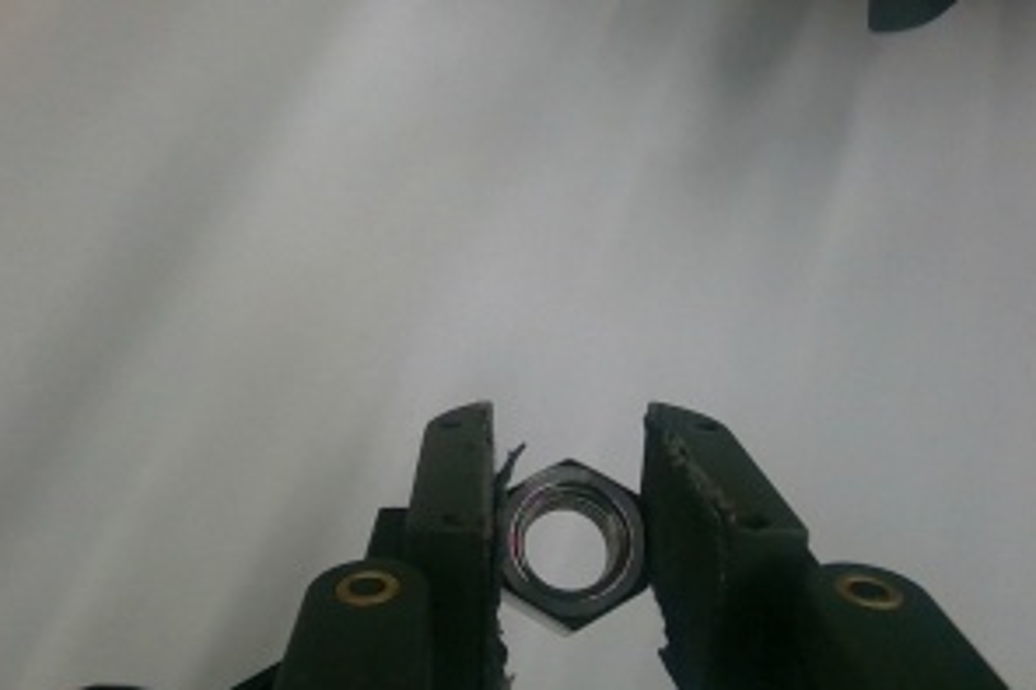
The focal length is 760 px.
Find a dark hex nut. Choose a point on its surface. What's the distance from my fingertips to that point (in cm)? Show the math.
Where the fingertips would meet: at (569, 471), depth: about 11.4 cm
Dark hex nut: at (568, 485), depth: about 9.2 cm
Ahead = object depth - fingertip depth = 9.2 - 11.4 = -2.2 cm
Right of the fingertips: about -0.2 cm
Down from the fingertips: about 0.0 cm
Distance = sqrt(ahead^2 + right^2 + down^2) = sqrt((-2.2)^2 + (-0.2)^2 + 0.0^2) = 2.2 cm
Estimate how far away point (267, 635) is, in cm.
15.0
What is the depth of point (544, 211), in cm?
19.5
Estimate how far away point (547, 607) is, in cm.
8.9
